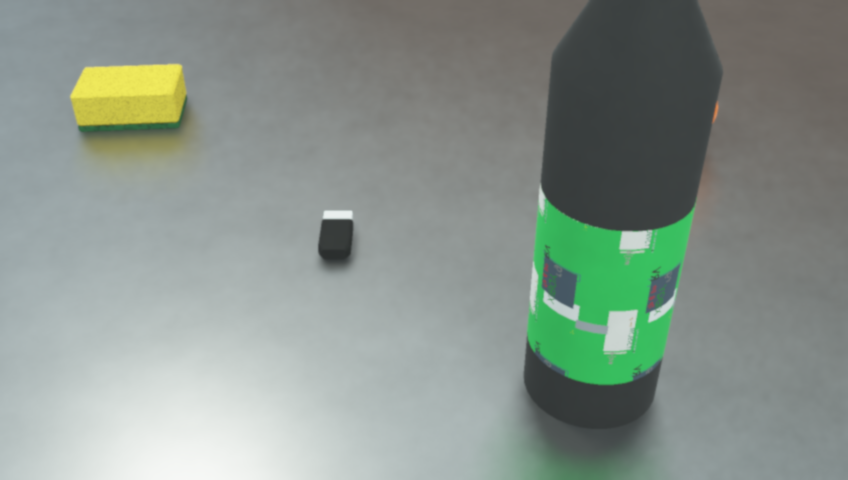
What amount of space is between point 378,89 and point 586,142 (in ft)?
1.69

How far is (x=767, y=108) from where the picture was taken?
3.025 feet

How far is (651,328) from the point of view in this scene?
1.770ft

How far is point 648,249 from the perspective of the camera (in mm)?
498

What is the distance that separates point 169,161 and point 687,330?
18.95 inches

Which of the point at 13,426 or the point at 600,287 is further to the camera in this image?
the point at 13,426

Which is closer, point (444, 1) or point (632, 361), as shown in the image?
point (632, 361)

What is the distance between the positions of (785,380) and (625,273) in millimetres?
188

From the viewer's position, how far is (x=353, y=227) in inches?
29.57

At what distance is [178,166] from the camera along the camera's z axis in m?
0.83

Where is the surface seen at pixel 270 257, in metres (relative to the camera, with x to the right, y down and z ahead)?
(-0.122, 0.014, 0.726)

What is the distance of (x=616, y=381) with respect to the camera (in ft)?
1.83

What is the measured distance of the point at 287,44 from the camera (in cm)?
104.5

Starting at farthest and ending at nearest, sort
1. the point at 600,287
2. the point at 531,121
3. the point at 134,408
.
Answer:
1. the point at 531,121
2. the point at 134,408
3. the point at 600,287

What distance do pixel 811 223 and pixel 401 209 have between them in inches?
13.47

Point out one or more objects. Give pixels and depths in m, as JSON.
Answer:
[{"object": "plug", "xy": [336, 235], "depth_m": 0.727}]

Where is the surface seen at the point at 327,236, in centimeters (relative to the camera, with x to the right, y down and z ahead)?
(-7.6, -0.3, 72.6)

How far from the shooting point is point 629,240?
1.618 ft
